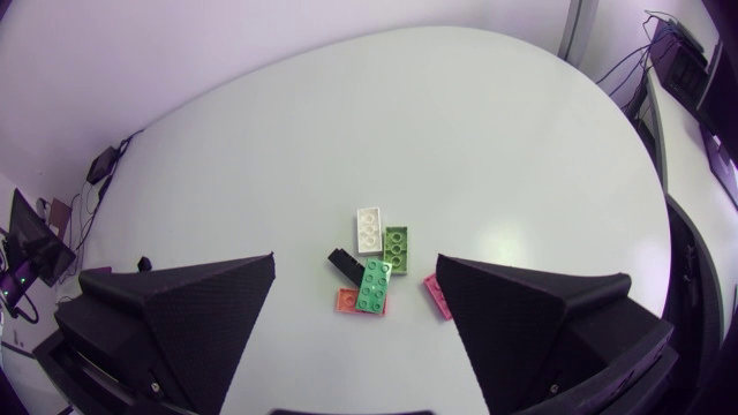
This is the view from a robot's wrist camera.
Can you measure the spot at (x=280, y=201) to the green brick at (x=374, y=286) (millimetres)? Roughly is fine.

It's about 230 mm.

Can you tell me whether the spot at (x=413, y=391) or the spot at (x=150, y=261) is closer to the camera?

The spot at (x=413, y=391), I think.

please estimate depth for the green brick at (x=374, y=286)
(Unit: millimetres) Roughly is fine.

I'd estimate 295 mm.

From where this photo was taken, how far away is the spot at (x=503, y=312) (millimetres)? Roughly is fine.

Close to 62 mm.

